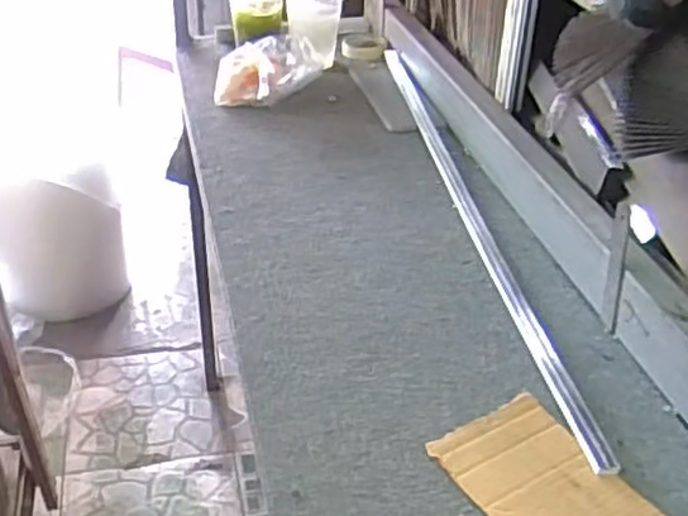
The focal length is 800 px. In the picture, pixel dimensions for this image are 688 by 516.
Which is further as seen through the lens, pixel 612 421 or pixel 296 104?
pixel 296 104

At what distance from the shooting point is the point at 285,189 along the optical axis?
1.192m

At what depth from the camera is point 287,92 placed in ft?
4.726

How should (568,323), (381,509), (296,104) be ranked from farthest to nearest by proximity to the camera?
(296,104)
(568,323)
(381,509)

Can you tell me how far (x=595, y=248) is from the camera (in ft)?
3.103

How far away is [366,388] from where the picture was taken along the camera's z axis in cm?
83.3

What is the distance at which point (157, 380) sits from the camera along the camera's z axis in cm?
241.3

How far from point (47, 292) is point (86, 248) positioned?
19.7cm

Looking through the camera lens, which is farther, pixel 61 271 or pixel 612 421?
pixel 61 271

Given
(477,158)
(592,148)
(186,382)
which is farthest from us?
(186,382)

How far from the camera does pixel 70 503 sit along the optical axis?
195.7cm

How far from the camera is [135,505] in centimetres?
198.6

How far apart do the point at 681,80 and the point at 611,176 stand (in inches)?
7.18

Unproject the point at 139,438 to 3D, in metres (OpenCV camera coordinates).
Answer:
(-0.565, 0.499, 2.177)

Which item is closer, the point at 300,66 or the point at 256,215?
the point at 256,215

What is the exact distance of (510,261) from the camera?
1.041m

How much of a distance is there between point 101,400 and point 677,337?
1848mm

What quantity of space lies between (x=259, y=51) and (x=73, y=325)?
4.957ft

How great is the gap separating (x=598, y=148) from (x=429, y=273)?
0.274 meters

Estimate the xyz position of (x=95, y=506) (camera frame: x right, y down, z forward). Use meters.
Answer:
(-0.623, 0.624, 1.968)

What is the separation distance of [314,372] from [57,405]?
1.638 m

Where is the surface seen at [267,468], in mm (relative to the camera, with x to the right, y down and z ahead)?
(-72, 198, 745)

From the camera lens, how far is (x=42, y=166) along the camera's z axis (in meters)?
2.514
